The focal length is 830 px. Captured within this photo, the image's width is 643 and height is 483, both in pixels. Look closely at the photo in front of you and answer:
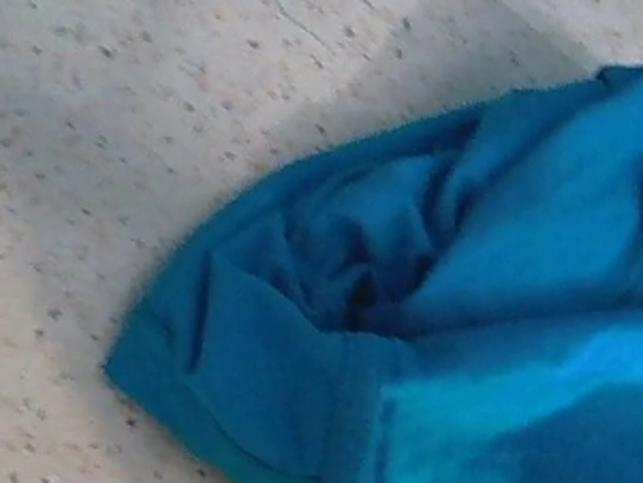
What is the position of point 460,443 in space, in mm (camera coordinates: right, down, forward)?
(37, 55, 228)

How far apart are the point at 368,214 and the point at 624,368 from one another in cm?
8.5

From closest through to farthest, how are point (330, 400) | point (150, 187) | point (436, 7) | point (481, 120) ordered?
point (330, 400), point (150, 187), point (481, 120), point (436, 7)

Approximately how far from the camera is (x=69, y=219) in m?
0.230

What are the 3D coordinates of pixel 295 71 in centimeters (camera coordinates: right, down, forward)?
(-0.9, -5.6, 28.2)

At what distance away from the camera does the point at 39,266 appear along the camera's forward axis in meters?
0.223

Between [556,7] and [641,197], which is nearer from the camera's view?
[641,197]

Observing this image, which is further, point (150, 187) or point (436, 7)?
point (436, 7)

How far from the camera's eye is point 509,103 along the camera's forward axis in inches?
11.22

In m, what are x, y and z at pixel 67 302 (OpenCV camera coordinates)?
(-0.071, 0.017, 0.226)

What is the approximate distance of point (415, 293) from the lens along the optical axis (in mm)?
238

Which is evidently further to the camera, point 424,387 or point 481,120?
point 481,120

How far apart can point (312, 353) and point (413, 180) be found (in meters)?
0.074

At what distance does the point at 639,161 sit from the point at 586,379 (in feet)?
0.253

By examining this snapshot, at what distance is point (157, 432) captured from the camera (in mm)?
236

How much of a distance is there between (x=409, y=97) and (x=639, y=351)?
120 mm

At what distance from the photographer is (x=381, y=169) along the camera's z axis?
26.2 centimetres

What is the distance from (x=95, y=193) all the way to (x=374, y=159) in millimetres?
92

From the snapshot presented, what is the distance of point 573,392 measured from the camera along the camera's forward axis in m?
0.239

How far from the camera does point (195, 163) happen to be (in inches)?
10.06

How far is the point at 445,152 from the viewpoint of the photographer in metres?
0.279

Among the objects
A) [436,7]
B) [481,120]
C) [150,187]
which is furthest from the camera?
[436,7]

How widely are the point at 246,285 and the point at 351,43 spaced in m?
0.113
